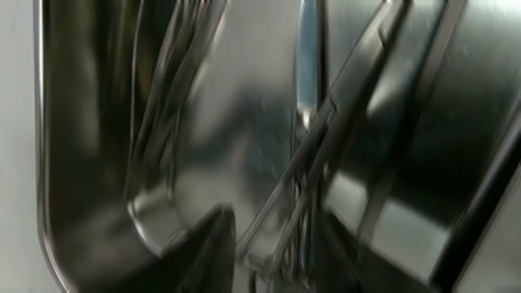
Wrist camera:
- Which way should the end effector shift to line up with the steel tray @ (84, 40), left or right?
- Left, no doubt.
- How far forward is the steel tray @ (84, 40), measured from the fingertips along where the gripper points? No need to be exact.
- 77 mm.
